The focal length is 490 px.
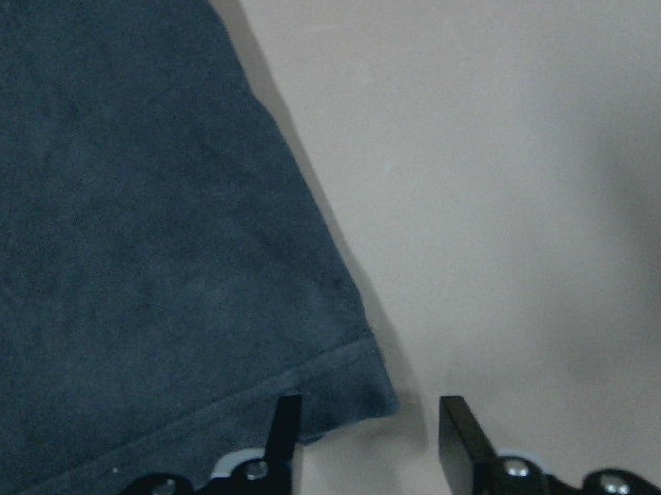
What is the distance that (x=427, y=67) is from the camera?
0.578 ft

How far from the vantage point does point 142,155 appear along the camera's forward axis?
7.05 inches

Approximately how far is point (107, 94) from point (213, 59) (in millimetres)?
41

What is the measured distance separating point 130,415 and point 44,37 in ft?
0.460

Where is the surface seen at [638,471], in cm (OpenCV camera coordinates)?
(10.8, 7.9, 16.9)

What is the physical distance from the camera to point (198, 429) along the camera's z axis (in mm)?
166

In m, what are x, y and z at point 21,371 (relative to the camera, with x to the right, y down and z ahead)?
(-0.107, 0.043, 0.170)

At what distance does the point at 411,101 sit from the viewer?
176 millimetres

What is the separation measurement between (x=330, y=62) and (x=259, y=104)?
0.099 feet

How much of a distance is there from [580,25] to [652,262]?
0.292 feet

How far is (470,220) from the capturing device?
0.568 feet

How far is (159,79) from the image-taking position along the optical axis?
0.179 m

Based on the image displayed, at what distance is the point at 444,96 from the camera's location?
0.175 m

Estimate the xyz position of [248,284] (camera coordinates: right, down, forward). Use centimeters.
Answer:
(-2.9, 1.3, 17.3)

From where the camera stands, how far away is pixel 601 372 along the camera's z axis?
17.0 centimetres

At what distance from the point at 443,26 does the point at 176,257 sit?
12.8cm

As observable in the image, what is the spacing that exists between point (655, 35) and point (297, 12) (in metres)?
0.130

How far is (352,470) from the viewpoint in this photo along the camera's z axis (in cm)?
17.0
